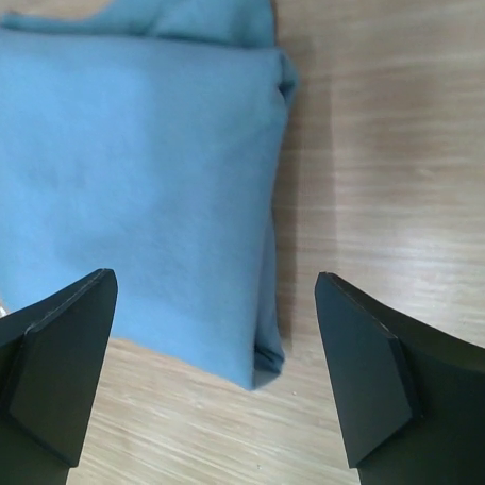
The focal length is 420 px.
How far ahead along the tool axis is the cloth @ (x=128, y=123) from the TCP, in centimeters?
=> About 9.9 centimeters
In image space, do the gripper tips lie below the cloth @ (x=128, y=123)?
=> Yes
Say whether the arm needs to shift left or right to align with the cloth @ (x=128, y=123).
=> Left
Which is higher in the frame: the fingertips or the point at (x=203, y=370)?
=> The fingertips
